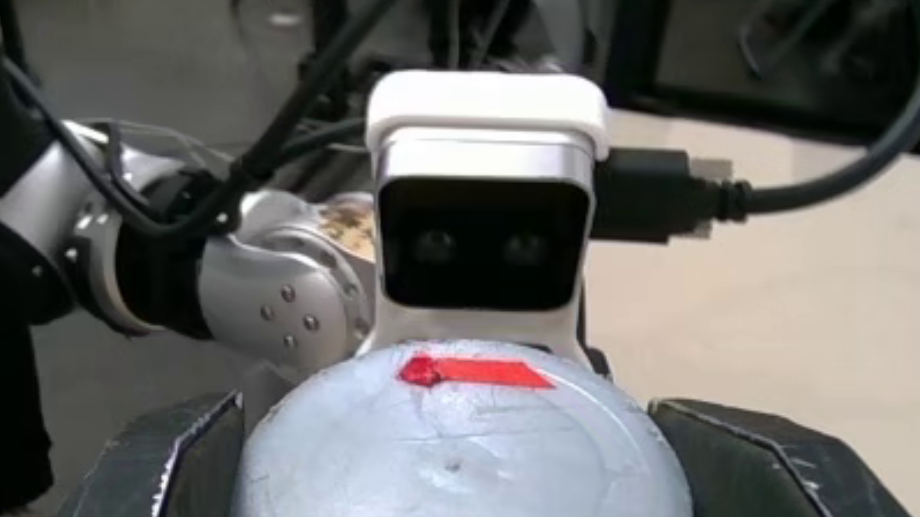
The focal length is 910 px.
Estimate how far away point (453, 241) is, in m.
0.18
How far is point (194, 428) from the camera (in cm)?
8.6
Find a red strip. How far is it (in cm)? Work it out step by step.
Location: (427, 372)
Edges: (404, 369), (547, 379)
Size in the image = √((547 − 404)² + (379 − 369)²) = 143 px
Real size ≈ 1.6 cm
Distance from the camera = focal length × real size ÷ size in the image = 910 × 1.6 ÷ 143 = 10.2 cm
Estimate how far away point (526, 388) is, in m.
0.10
